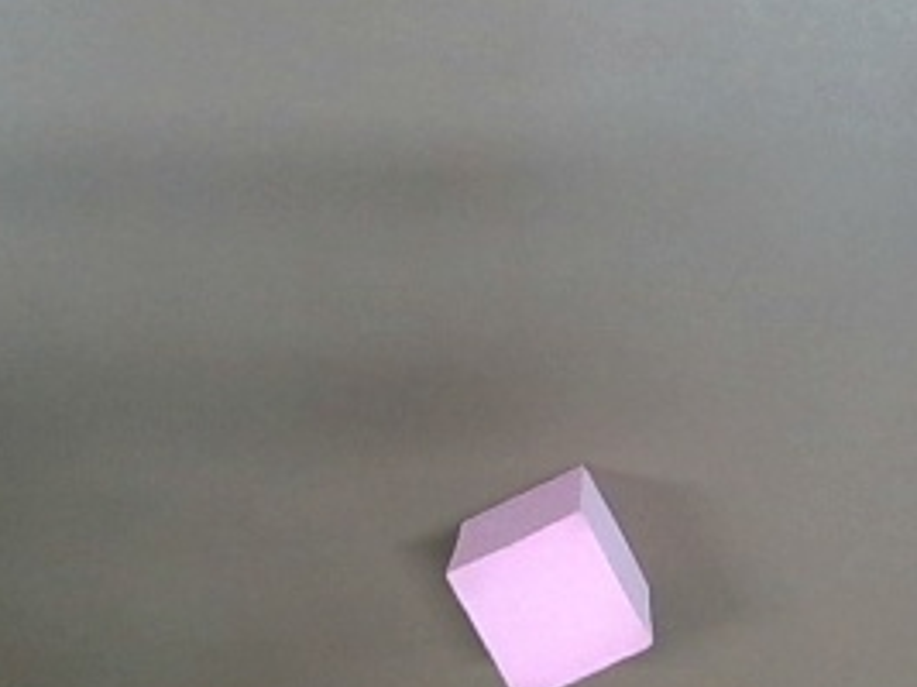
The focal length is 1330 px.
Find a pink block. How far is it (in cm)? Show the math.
Position in the image: (547, 578)
Opposite edges: (508, 504), (593, 673)
Size in the image = √((593 - 508)² + (673 - 504)²) = 189 px
Physical size ≈ 7.6 cm
Depth = focal length · physical size / size in the image = 1330 · 7.6 / 189 = 53.5 cm
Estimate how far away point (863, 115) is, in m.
0.550
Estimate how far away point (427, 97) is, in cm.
55.0
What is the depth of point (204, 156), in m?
0.554
